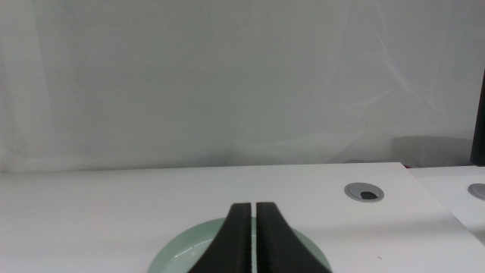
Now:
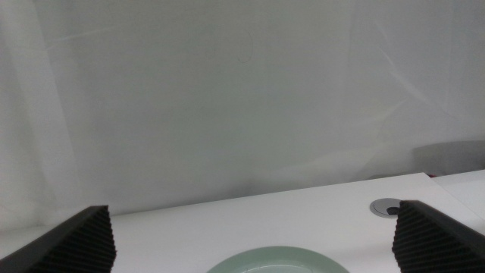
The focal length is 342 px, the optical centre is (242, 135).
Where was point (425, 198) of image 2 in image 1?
[399, 187]
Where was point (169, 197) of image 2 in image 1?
[146, 158]
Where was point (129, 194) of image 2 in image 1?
[105, 151]
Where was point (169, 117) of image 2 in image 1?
[154, 75]
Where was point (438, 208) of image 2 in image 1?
[410, 197]
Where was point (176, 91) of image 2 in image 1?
[165, 49]
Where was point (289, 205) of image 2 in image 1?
[267, 180]
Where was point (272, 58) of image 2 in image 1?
[268, 27]
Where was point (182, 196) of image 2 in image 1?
[159, 158]
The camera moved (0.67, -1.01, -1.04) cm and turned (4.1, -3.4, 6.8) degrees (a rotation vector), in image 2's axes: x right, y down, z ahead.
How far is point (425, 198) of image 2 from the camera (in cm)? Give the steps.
In image 1: (399, 187)
Lens distortion: small
Without the rotation = (399, 187) rotated by (-4.1, 3.4, -6.8) degrees = (433, 193)
Shift in x = 433 − 425 = 8 px, too small to triangulate
Estimated depth ≈ 54.2 cm
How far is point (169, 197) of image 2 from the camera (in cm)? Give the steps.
In image 1: (146, 158)
Lens distortion: small
Without the rotation = (146, 158) rotated by (-4.1, 3.4, -6.8) degrees = (172, 192)
Shift in y = 192 − 197 = -5 px, too small to triangulate
Estimated depth ≈ 62.2 cm
